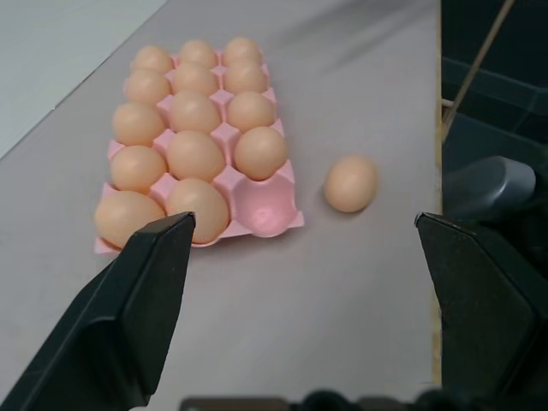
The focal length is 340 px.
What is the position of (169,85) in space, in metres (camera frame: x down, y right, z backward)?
(-0.107, -0.092, -0.296)

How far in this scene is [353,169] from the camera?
23.4 cm

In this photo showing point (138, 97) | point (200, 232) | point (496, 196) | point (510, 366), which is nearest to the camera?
point (510, 366)

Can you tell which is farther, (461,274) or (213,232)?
(213,232)

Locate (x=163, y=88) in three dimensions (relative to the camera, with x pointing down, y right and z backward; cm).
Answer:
(-10.2, -9.6, -28.9)

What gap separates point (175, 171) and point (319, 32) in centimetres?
28.2

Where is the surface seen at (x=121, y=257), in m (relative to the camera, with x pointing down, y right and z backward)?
(0.011, -0.032, -0.070)

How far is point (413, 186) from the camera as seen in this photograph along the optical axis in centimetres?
26.6

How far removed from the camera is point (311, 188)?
10.53 inches

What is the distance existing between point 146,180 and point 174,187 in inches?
0.95

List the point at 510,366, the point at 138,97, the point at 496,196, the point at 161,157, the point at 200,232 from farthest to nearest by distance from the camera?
the point at 496,196
the point at 138,97
the point at 161,157
the point at 200,232
the point at 510,366

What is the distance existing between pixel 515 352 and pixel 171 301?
0.239 feet

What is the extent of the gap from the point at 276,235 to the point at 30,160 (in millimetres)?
231

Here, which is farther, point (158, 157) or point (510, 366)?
point (158, 157)

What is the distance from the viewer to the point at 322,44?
0.389 metres

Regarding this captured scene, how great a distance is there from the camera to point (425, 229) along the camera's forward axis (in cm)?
10.1

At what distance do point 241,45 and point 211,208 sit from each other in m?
0.190

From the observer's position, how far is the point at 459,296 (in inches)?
3.23

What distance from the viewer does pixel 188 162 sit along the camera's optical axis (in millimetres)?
232

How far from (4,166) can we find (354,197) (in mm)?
292

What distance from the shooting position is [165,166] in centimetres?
24.3

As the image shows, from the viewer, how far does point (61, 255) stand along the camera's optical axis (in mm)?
233

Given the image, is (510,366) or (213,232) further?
(213,232)
